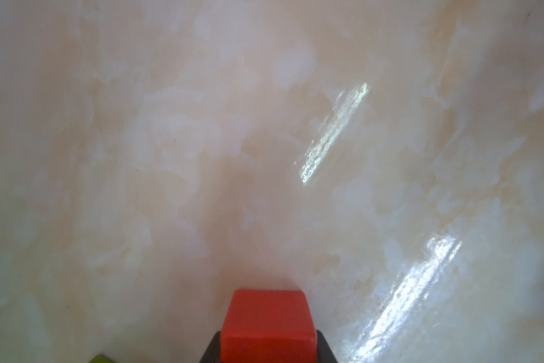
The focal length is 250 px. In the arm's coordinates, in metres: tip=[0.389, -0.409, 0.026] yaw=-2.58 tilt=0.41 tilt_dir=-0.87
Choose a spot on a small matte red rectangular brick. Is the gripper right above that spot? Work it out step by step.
Small matte red rectangular brick: at (266, 345)
Where the gripper would land: (267, 342)
Offset right in the image ≈ 0.001 m
Offset up in the image ≈ 0.013 m
Image right, in the arm's axes = (cos(yaw), sin(yaw)) = (cos(-2.58), sin(-2.58)) = (-0.846, -0.533)
Image up, in the arm's axes = (-sin(yaw), cos(yaw)) = (0.533, -0.846)
Move = offset right × image right + offset up × image up = 0.001 × (-0.846, -0.533) + 0.013 × (0.533, -0.846) = (0.006, -0.012) m
Goal = tip + move = (0.389, -0.409) + (0.006, -0.012) = (0.395, -0.421) m
Length of the move = √(0.006² + (-0.012)²) = 0.013 m
Lined up (within 0.02 m)? 0.013 < 0.02, so yes
